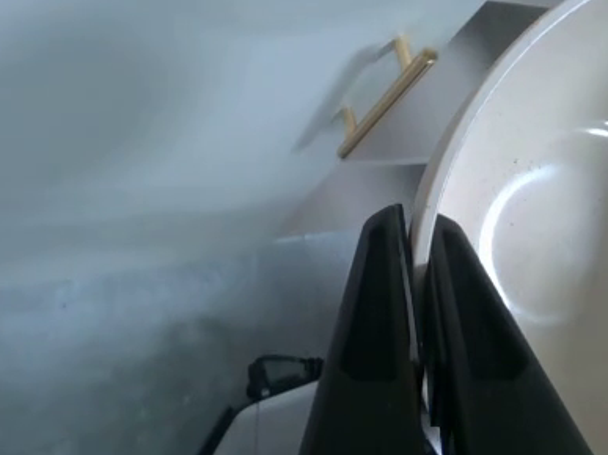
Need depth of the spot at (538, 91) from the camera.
5.1 inches
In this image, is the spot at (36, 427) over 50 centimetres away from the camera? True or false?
True
